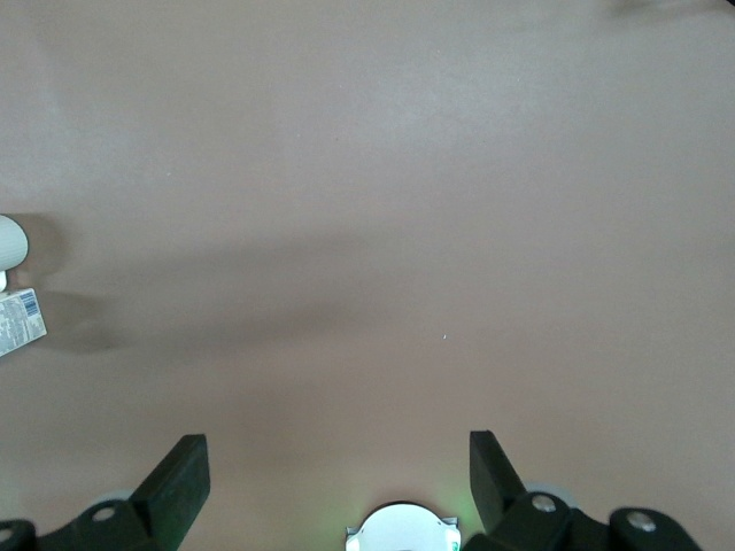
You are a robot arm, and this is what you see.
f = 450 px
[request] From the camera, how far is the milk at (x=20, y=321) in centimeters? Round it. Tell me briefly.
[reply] About 59 cm from the camera.
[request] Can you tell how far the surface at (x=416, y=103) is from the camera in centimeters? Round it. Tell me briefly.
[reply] It's 56 cm away.
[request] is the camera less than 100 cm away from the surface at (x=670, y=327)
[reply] yes
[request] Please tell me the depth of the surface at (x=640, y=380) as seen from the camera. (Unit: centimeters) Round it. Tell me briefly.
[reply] I'd say 66 cm.
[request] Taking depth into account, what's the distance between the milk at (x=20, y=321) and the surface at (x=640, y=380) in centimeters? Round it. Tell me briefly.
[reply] Close to 88 cm.
